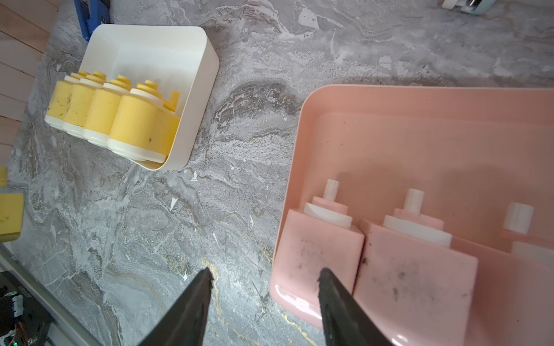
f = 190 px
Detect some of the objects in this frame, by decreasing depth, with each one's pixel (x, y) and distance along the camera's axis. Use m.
- white plastic bin: [183, 59]; 0.309 m
- yellow bottle: [58, 105]; 0.266 m
- yellow bottle: [75, 119]; 0.248 m
- yellow bottle: [105, 103]; 0.231 m
- yellow bottle: [145, 124]; 0.217 m
- pink plastic bin: [473, 152]; 0.169 m
- pink bottle: [313, 240]; 0.130 m
- pink bottle: [417, 289]; 0.107 m

